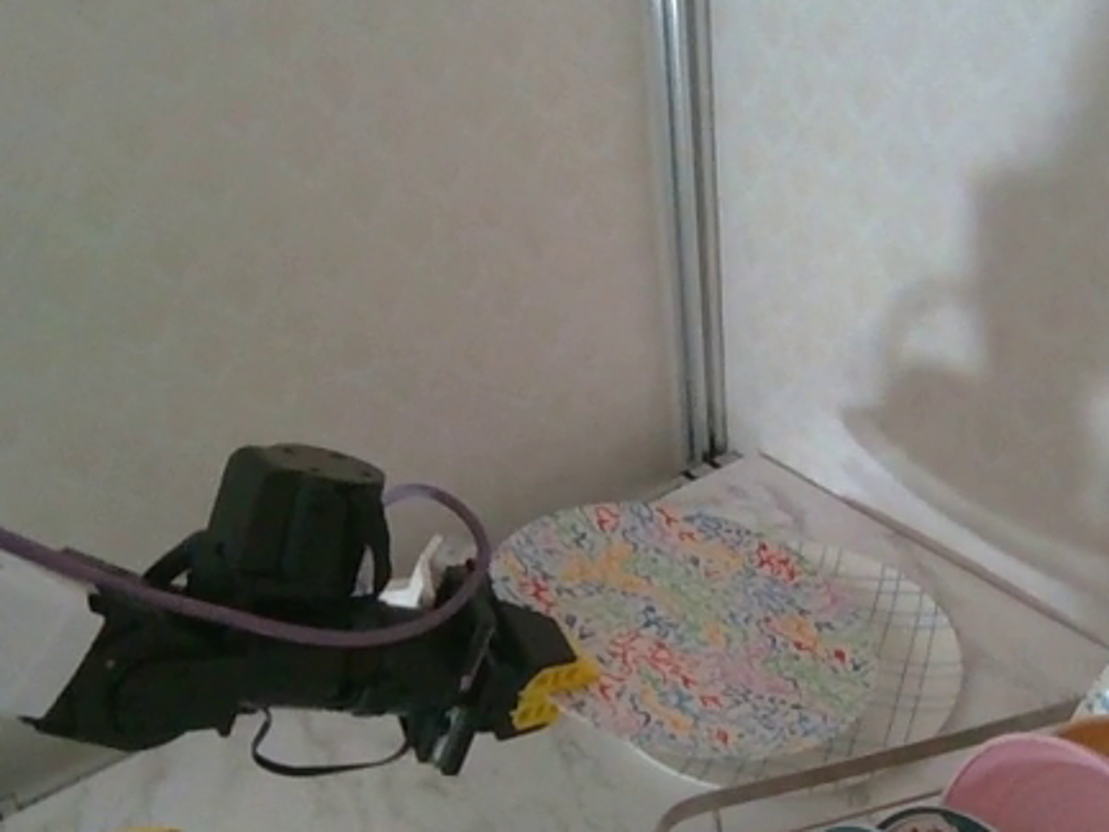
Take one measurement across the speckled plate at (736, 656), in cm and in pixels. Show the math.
Physical span ≈ 25.1 cm
Edge pixels: (502, 542), (855, 719)
Span in pixels = √((855 - 502)² + (719 - 542)²) = 395 px
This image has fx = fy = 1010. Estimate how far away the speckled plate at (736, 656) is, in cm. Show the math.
Depth = focal length · physical span / span in pixels = 1010 · 25.1 / 395 = 64.2 cm
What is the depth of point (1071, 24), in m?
0.530
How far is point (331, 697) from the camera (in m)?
0.472
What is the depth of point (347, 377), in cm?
75.0
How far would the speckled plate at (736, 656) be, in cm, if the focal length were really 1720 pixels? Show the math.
Depth = focal length · physical span / span in pixels = 1720 · 25.1 / 395 = 109.3 cm
